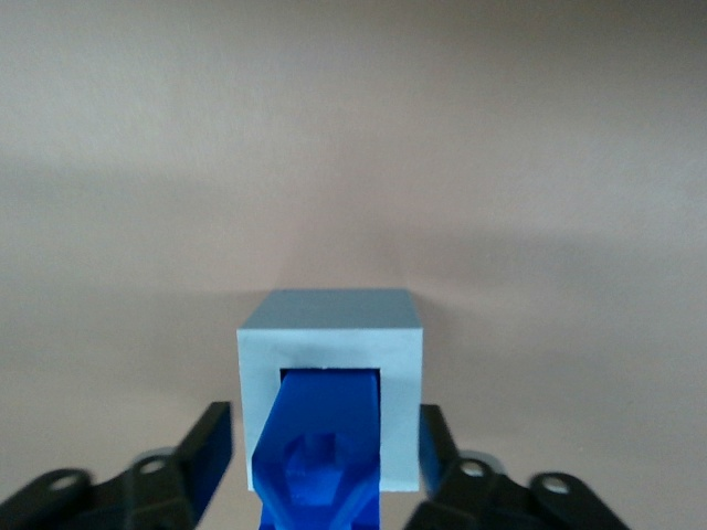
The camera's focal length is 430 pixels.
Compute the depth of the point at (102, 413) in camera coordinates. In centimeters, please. 30.0 cm
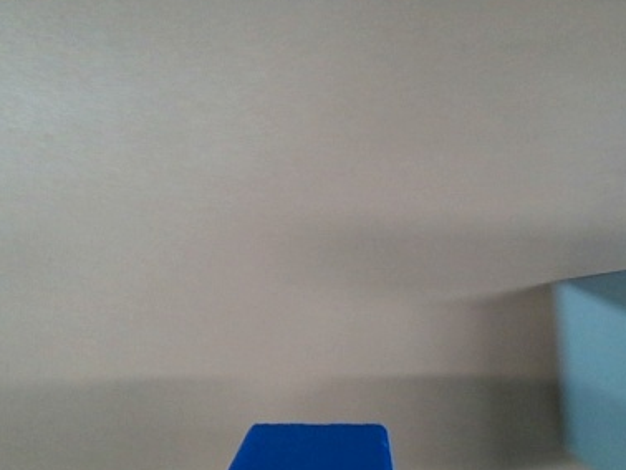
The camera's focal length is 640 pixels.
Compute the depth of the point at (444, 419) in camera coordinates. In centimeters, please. 30.7 cm
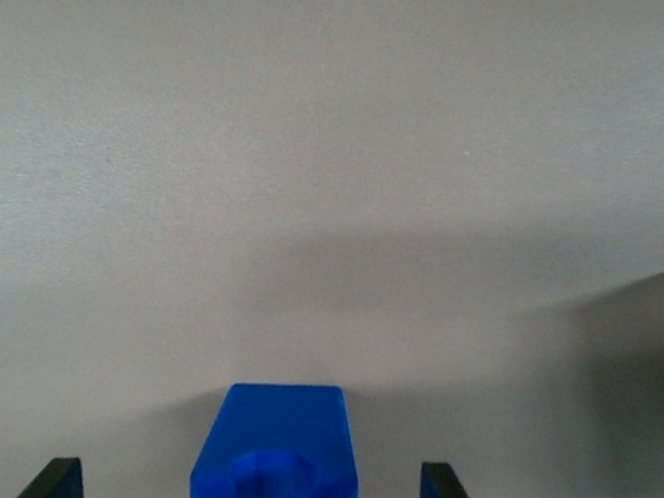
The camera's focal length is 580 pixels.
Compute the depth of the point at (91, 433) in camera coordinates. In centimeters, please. 22.5 cm
